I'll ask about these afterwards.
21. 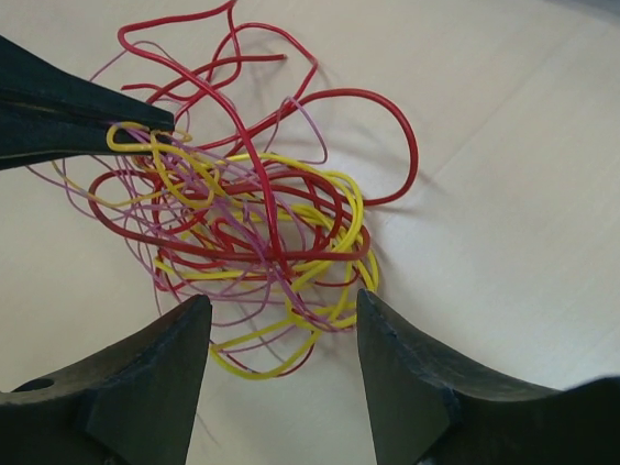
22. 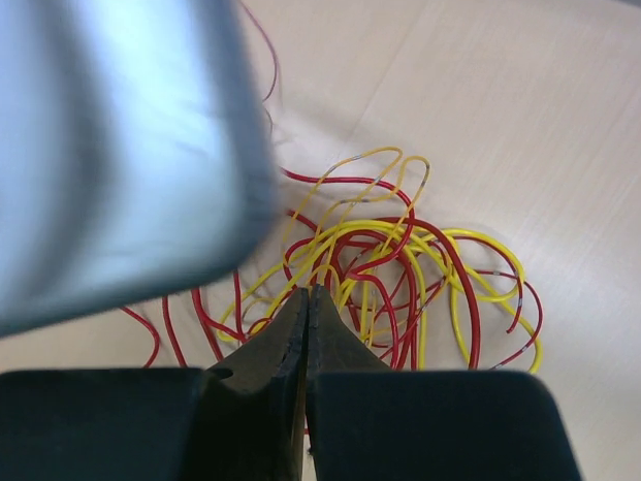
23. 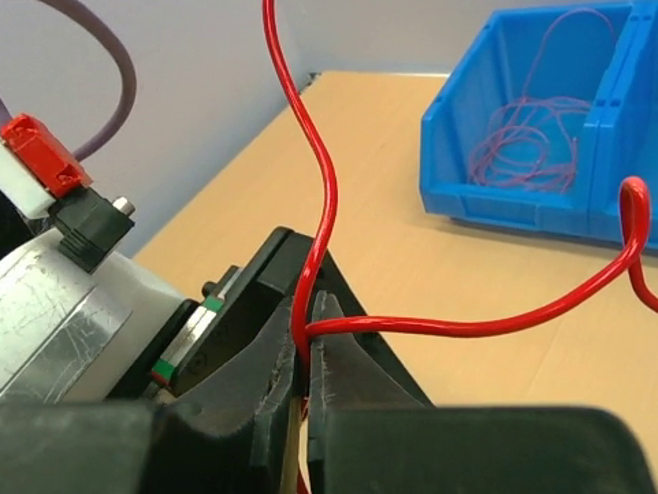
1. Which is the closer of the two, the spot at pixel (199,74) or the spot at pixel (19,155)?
spot at pixel (19,155)
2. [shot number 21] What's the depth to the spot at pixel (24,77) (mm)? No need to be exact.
105
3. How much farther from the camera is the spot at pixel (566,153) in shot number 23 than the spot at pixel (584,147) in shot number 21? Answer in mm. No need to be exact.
351
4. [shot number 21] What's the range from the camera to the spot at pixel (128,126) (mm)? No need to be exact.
131
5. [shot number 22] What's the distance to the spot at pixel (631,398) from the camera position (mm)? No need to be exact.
196
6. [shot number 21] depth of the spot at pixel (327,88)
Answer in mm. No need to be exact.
251
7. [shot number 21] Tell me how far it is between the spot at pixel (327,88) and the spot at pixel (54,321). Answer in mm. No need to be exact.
230
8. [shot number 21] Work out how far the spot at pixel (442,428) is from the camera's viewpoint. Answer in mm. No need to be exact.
62
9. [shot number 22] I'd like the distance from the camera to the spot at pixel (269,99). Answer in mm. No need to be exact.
235
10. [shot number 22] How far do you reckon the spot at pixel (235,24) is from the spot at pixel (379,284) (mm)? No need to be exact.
174
